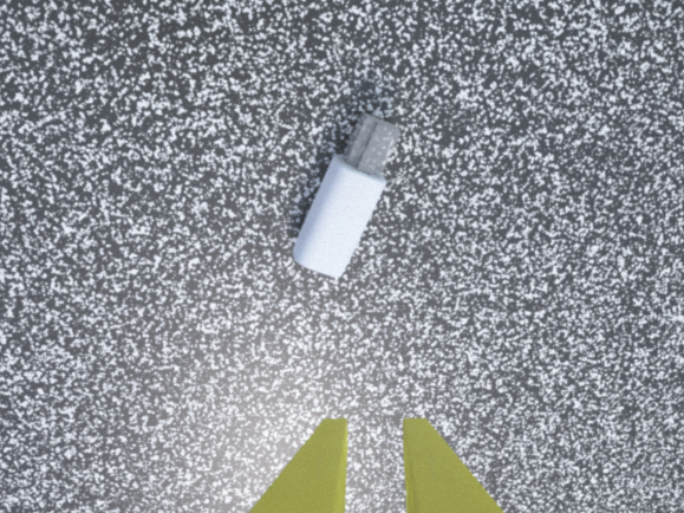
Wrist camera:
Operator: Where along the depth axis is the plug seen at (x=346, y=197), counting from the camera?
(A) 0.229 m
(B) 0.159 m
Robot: A
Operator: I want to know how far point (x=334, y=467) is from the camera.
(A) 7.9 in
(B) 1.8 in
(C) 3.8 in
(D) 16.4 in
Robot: C
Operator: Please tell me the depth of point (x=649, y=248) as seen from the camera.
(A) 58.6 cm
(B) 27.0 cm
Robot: B
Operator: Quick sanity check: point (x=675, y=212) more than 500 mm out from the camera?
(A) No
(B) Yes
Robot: A
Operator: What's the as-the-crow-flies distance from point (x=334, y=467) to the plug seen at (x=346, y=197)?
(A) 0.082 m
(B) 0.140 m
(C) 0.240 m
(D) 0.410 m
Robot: B
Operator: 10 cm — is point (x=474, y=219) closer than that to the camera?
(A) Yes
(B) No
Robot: B
